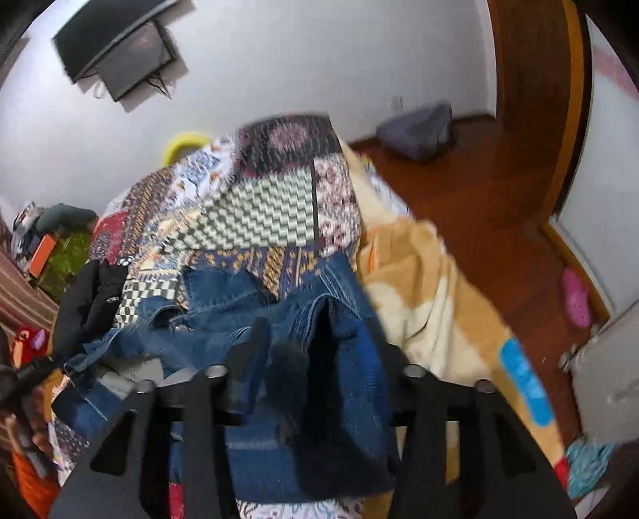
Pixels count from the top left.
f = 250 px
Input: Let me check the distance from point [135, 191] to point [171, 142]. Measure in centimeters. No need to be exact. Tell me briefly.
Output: The real-world distance between point [135, 191] and point [171, 142] is approximately 75 cm.
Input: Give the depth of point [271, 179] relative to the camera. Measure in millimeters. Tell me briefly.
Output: The depth of point [271, 179] is 505 mm.
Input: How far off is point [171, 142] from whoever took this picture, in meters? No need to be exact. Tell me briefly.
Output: Point [171, 142] appears at a camera distance of 1.13 m.
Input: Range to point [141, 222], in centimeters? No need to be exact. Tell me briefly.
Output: Looking through the camera, point [141, 222] is about 54 cm away.
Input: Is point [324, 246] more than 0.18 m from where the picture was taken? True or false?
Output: true
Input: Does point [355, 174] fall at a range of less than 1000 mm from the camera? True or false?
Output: true
